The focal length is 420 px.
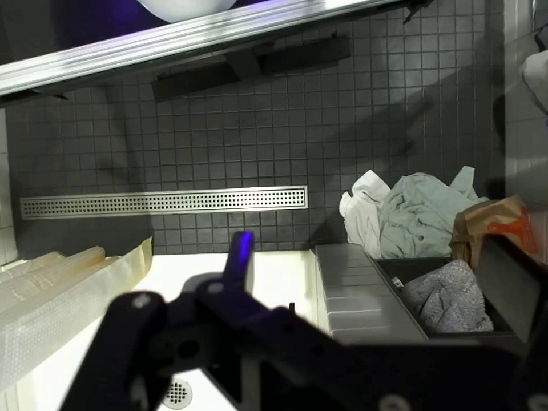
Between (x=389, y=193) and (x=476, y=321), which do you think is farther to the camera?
(x=389, y=193)

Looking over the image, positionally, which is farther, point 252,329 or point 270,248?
point 270,248

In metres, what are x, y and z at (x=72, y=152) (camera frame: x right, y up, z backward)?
(-0.659, 0.174, -1.402)

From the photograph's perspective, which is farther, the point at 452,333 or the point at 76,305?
the point at 76,305

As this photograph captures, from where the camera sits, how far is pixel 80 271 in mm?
1149

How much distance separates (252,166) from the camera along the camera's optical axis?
1.351 metres

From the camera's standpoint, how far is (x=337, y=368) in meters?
0.078

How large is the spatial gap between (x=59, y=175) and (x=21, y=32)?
3.265ft

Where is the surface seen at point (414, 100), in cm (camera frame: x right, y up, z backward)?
(43.9, 32.9, -128.8)

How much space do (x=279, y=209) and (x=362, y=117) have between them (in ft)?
1.291

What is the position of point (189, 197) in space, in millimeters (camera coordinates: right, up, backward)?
(-276, 25, -1378)

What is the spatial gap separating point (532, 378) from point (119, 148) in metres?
1.440

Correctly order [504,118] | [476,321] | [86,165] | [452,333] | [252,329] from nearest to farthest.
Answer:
[252,329] → [452,333] → [476,321] → [504,118] → [86,165]

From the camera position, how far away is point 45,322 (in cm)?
81.4

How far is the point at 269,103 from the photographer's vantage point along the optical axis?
1.328 metres

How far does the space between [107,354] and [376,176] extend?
1.284 meters

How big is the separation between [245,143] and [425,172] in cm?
58.0

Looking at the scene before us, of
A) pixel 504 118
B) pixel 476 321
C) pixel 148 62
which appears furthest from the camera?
pixel 504 118

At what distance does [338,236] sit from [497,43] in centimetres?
76.9

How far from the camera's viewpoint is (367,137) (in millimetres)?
1310

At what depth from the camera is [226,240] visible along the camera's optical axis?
4.525 feet

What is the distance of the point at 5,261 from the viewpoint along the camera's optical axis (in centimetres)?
139.3

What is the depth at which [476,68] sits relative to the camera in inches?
49.80
